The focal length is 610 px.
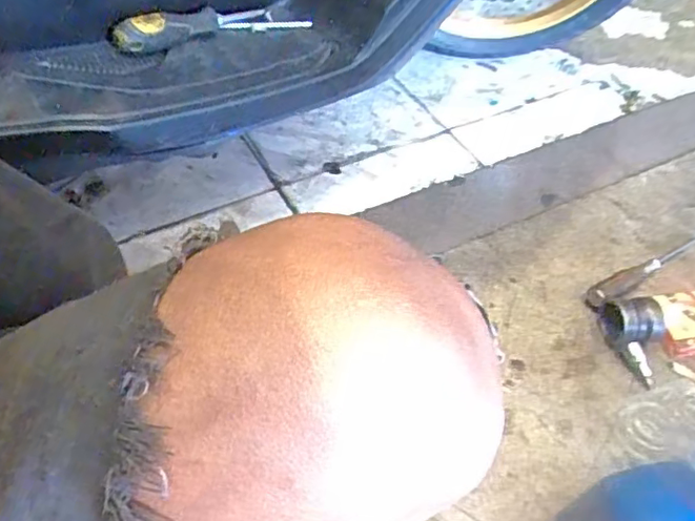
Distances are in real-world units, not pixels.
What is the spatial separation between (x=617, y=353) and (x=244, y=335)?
2.166ft

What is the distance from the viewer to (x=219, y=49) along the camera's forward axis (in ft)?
1.938

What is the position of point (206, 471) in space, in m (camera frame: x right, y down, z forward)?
(-0.035, 0.052, 0.149)

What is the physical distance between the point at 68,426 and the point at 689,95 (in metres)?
1.154

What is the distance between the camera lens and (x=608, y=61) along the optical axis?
3.602ft

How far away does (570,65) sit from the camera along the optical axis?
1.080 m

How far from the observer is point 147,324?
168 mm

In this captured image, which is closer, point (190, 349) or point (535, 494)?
point (190, 349)

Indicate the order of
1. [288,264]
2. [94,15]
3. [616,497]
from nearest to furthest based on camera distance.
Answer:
[288,264] → [616,497] → [94,15]

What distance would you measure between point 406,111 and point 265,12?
0.426 m

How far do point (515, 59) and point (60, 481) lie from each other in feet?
3.456

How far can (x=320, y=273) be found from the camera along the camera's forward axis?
0.161 m

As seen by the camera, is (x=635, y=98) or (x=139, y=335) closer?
(x=139, y=335)

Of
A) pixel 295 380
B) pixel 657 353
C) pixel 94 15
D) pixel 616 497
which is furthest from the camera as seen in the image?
pixel 657 353

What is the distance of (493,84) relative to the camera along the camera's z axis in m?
1.031

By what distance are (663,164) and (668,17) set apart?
404mm

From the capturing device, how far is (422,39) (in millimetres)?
627

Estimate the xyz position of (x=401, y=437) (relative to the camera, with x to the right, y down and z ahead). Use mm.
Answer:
(13, 45, 156)

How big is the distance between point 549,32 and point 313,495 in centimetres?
101.9

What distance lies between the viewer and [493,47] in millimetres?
1036

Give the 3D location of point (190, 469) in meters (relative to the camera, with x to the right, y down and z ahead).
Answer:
(-0.039, 0.052, 0.149)

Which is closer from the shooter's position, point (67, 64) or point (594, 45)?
point (67, 64)

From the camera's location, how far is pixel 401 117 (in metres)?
1.008
